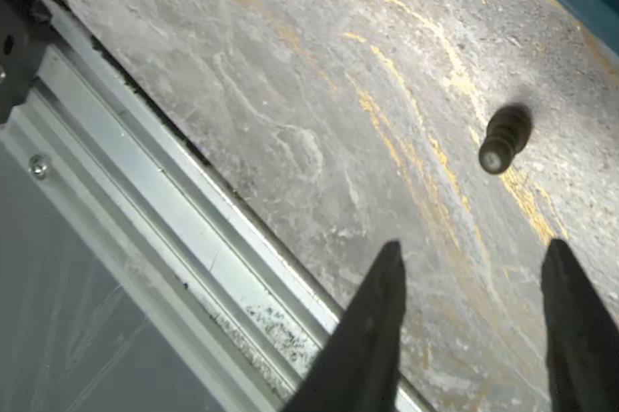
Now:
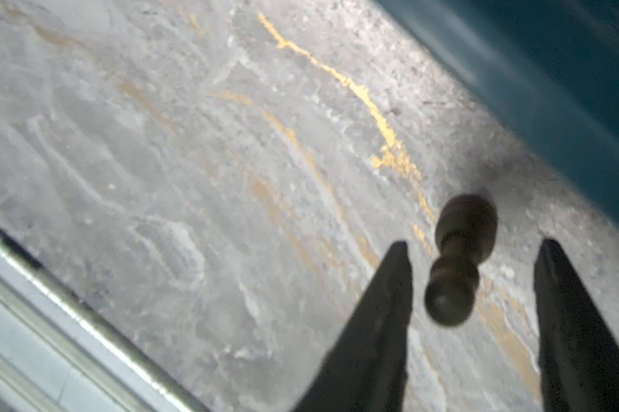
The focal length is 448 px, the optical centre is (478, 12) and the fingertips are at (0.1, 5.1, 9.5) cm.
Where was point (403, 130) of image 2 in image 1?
[466, 59]
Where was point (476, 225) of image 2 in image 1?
[516, 121]
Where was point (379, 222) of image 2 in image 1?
[447, 128]
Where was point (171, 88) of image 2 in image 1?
[311, 31]
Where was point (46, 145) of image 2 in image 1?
[223, 73]
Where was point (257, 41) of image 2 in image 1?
out of view
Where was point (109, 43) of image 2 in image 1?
[274, 0]
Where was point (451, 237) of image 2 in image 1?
[498, 128]
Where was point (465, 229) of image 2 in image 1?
[507, 124]
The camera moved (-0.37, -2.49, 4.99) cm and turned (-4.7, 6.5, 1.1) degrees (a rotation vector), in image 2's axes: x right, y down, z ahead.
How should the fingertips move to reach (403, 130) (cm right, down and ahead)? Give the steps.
Match in image 1: (466, 59)
Lens distortion: small
With the camera's turn undone = (466, 59) rotated by (4.7, -6.5, -1.1) degrees = (415, 23)
Disparity in y = 23 - 130 = -107 px
Pixels from centre = 23 - 12 = 11 px
Depth = (focal length · move down - pixels from centre · move ahead) / disparity = (448 · (-2.49) - 11 · 4.99) / (-107) = (-1115.52 - 54.89) / (-107) = -1170.41 / (-107) = 10.9 cm
Right of the camera ≈ -1.8 cm
Down from the camera ≈ 2.7 cm
Offset = (right, down, depth) - fingertips = (-1.8, 2.7, 10.9) - (0.1, 5.1, 9.5) = (-1.9, -2.4, 1.4) cm
Would the fingertips close on that exact spot? no
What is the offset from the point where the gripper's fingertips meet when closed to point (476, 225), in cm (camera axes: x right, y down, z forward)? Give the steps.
Match in image 1: (516, 121)
Lens distortion: small
With the camera's turn undone = (516, 121) rotated by (4.7, -6.5, -1.1) degrees = (467, 82)
Disparity in y = 82 - 225 = -143 px
Pixels from centre = 82 - 12 = 70 px
Depth = (focal length · move down - pixels from centre · move ahead) / disparity = (448 · (-2.49) - 70 · 4.99) / (-143) = (-1115.52 - 349.3) / (-143) = -1464.82 / (-143) = 10.2 cm
Right of the camera ≈ 0.0 cm
Down from the camera ≈ 4.6 cm
Offset = (right, down, depth) - fingertips = (0.0, 4.6, 10.2) - (0.1, 5.1, 9.5) = (-0.1, -0.5, 0.7) cm
Would the fingertips close on that exact spot? maybe
